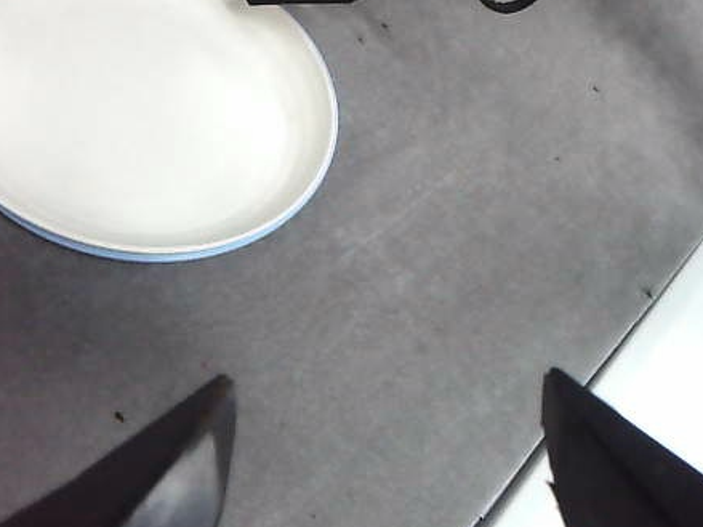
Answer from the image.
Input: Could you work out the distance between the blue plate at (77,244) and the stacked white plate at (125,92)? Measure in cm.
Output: Just about 9.7 centimetres.
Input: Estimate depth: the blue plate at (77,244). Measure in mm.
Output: Roughly 356 millimetres from the viewpoint.
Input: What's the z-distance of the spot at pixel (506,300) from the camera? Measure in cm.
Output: It's 42.9 centimetres away.
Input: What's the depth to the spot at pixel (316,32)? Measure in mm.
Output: Maybe 466 millimetres.
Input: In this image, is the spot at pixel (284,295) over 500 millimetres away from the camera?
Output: nope
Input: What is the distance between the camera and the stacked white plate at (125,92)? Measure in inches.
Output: The camera is 15.8 inches from the stacked white plate at (125,92).
